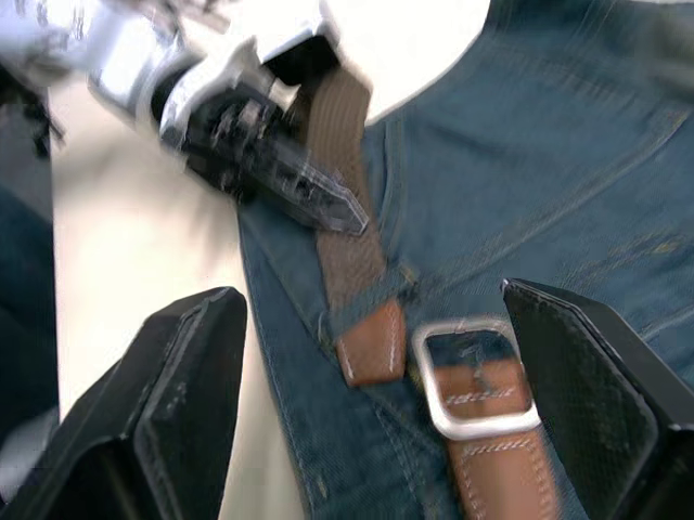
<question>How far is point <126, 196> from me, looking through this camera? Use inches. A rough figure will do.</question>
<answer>13 inches</answer>
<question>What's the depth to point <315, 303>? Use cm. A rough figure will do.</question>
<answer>20 centimetres</answer>
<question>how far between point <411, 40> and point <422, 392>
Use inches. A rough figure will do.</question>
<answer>13 inches</answer>
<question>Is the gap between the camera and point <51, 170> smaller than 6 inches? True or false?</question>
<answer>False</answer>
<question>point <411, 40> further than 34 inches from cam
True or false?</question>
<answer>False</answer>
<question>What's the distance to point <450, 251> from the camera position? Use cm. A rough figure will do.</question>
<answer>21 centimetres</answer>
